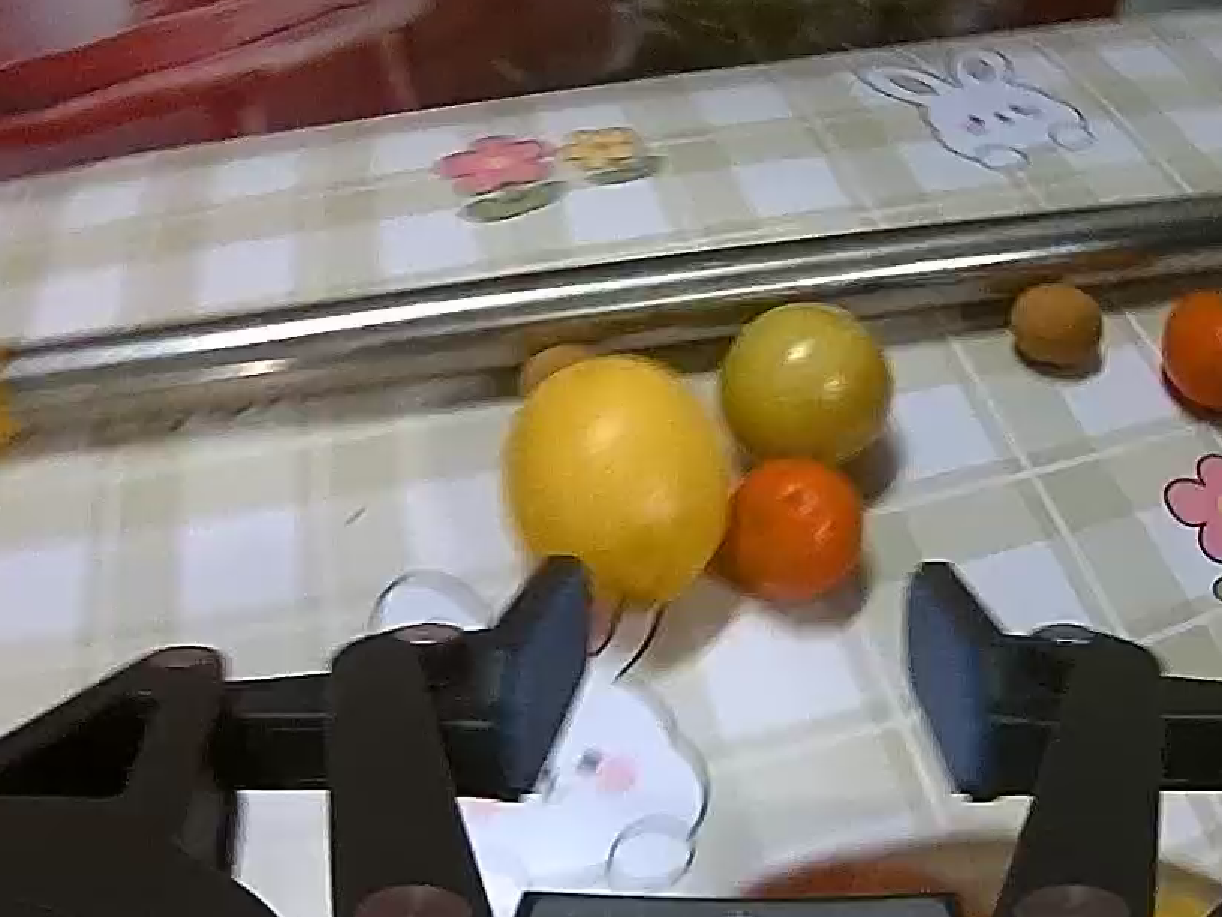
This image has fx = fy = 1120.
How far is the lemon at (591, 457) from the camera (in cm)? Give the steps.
Real size ≈ 5.8 cm
Opposite edges: (514, 417), (725, 527)
Size in pixels = √((725 − 514)² + (527 − 417)²) = 238 px
Depth = focal length × real size ÷ size in pixels = 1120 × 5.8 ÷ 238 = 27.3 cm
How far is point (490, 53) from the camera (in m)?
0.653
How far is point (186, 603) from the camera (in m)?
0.269
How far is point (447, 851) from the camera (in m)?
0.072
